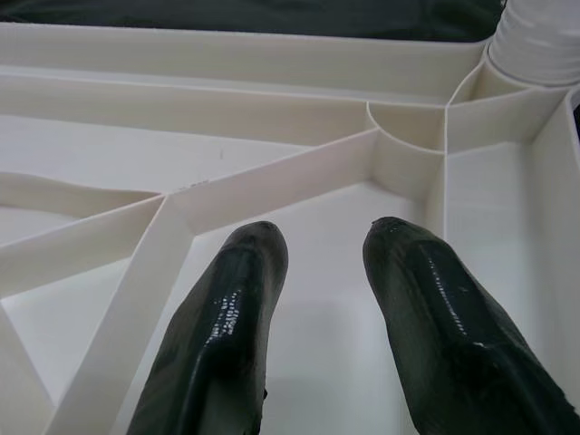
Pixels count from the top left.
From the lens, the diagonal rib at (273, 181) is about 0.16 m away.
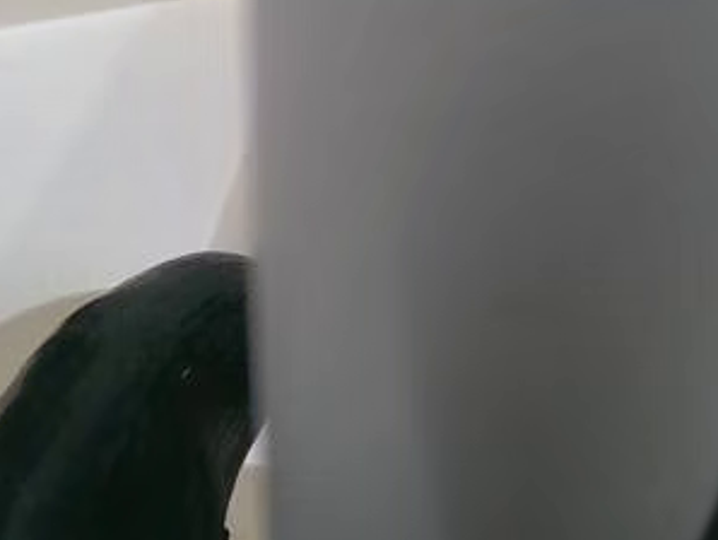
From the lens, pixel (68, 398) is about 0.07 m away.
